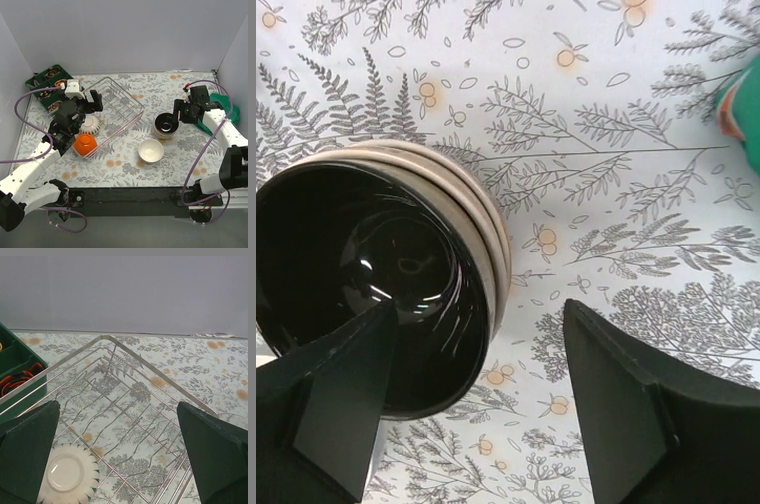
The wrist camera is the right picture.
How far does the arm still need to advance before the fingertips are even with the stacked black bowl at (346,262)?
2.2 in
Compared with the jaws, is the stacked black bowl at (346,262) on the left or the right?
left
